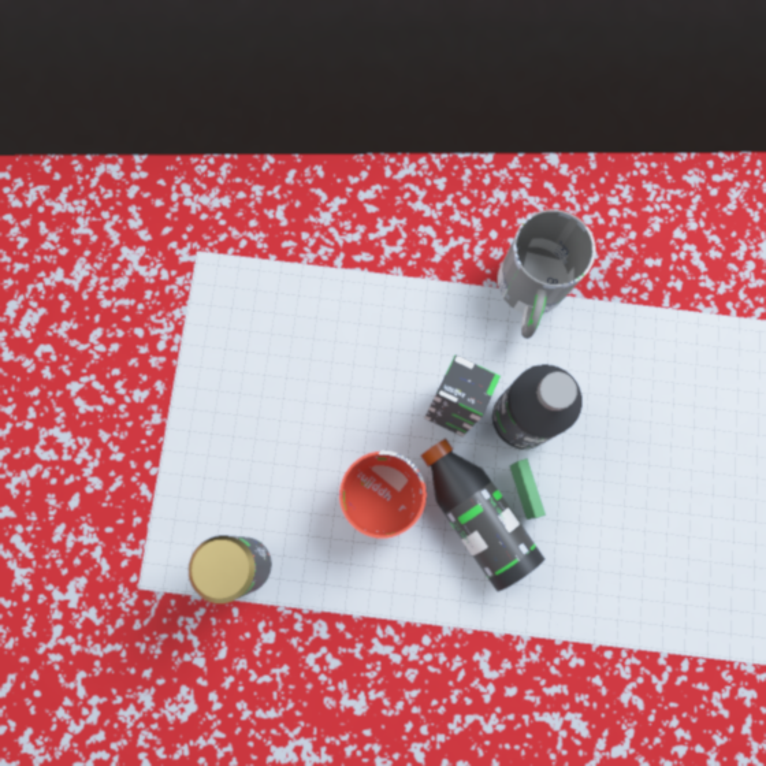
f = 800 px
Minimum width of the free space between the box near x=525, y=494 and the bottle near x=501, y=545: 1.1 cm
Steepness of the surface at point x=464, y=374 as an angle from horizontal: 0 degrees
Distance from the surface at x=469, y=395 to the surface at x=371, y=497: 16.8 cm
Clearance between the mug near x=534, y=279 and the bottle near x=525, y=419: 3.7 cm
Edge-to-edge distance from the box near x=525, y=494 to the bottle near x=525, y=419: 1.4 cm
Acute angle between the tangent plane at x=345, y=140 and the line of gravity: 0 degrees
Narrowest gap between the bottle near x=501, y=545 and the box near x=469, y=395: 1.3 cm
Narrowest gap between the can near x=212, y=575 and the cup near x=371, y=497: 7.9 cm
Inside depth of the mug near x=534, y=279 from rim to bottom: 8.8 cm
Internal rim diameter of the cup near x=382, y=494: 7.1 cm
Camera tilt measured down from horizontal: 78 degrees
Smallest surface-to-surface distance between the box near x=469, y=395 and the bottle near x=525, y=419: 1.5 cm
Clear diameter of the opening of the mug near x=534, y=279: 7.1 cm
